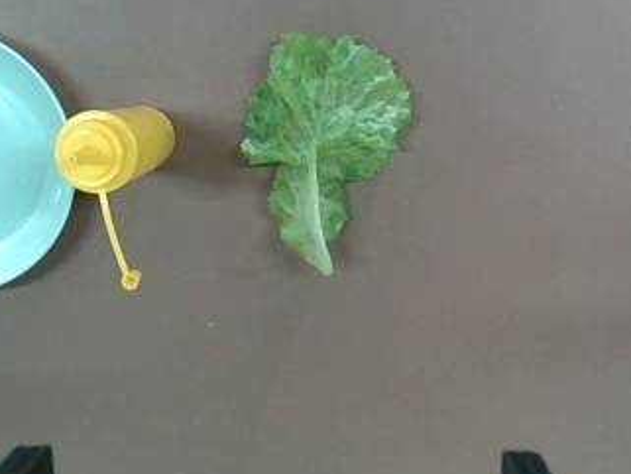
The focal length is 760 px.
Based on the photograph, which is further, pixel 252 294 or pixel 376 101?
pixel 252 294

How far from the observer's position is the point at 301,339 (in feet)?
1.99

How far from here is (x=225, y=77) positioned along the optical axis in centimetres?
56.5

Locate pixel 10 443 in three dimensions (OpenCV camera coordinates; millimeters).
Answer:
(-247, 167, 632)

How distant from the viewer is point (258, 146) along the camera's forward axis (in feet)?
1.84

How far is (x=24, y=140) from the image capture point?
572mm

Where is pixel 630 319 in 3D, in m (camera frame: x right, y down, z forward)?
(0.247, 0.064, 0.593)

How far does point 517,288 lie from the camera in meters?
0.59

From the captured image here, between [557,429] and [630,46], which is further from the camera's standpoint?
[557,429]

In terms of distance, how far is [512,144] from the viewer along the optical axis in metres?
0.57

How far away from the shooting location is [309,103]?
1.787ft

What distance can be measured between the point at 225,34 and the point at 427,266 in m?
0.23

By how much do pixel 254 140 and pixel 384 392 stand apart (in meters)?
0.22

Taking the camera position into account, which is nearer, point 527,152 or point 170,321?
point 527,152

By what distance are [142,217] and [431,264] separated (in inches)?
8.88

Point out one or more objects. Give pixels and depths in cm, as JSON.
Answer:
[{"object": "lettuce leaf", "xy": [325, 130], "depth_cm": 54.7}]

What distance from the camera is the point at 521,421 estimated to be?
0.61 meters

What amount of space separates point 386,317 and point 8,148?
0.32 metres
